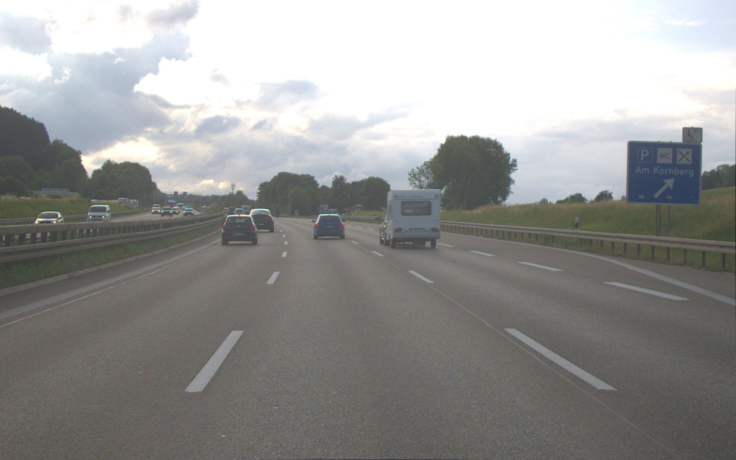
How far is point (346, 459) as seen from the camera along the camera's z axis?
8.21 m

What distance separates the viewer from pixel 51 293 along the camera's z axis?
992 inches

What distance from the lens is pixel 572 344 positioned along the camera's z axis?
605 inches

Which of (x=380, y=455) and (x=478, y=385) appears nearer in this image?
(x=380, y=455)

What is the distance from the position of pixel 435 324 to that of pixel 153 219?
111ft

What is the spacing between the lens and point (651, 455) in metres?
8.26

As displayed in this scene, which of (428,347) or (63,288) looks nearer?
(428,347)

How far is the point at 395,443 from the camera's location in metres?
8.75

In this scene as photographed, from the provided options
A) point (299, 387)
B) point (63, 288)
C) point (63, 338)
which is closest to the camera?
point (299, 387)

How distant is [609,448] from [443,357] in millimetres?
5550

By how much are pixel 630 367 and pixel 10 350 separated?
6865 millimetres

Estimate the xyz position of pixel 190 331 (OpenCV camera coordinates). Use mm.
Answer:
(-2285, 1372, 17177)

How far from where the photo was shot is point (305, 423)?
31.8 feet

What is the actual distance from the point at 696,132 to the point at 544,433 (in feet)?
150

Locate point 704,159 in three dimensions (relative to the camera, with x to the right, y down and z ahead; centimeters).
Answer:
(1363, -265, 5286)

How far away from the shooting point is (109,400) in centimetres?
1082

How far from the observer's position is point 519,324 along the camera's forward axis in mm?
17920

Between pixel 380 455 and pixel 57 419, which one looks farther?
pixel 57 419

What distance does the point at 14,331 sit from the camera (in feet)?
56.5

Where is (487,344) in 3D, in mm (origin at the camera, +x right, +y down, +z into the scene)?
(1426, 1378, 15316)

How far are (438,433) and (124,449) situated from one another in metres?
2.17

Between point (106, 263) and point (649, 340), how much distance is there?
2275 cm

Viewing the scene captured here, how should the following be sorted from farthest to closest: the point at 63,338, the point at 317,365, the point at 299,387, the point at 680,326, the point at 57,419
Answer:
the point at 680,326 > the point at 63,338 > the point at 317,365 > the point at 299,387 > the point at 57,419
